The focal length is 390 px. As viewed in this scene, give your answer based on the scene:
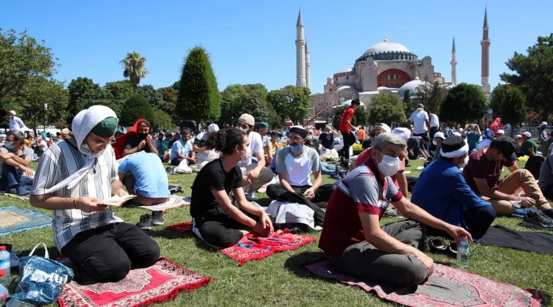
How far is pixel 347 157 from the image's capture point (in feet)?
41.5

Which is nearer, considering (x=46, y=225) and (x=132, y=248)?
(x=132, y=248)

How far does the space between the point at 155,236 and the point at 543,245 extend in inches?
180

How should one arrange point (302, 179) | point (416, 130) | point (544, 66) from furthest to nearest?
point (544, 66), point (416, 130), point (302, 179)

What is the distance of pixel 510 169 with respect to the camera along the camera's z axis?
21.0 ft

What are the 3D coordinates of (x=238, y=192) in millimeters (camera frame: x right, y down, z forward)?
(-448, 451, 4598)

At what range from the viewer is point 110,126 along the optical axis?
10.7ft

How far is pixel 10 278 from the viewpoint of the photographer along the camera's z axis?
334 centimetres

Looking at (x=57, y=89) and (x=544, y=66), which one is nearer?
(x=57, y=89)

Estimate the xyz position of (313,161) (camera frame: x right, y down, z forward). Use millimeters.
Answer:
(594, 134, 6402)

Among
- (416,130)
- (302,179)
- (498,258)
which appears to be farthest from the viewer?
(416,130)

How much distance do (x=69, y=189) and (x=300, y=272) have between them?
2.16m

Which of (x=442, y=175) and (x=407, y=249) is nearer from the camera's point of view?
(x=407, y=249)

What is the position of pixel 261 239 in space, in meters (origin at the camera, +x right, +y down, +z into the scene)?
(-0.17, 0.99, 4.55)

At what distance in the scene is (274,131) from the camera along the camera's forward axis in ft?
43.4

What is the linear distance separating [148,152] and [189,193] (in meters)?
1.20

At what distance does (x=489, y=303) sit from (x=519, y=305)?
9.2 inches

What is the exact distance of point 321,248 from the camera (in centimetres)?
374

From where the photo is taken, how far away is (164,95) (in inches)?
2694

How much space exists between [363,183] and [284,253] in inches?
56.2

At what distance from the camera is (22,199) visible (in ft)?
23.8

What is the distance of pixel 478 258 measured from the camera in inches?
163

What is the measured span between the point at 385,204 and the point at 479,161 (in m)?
2.77
